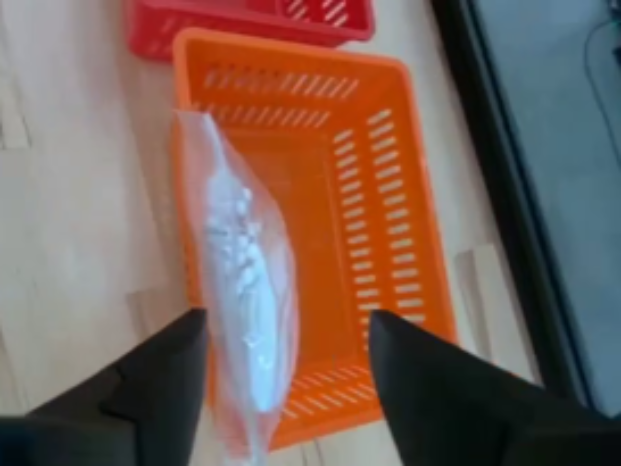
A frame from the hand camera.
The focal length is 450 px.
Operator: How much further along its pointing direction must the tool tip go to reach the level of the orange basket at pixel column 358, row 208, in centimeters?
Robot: Approx. 13.4 cm.
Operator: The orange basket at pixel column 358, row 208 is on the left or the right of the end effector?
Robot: Right.
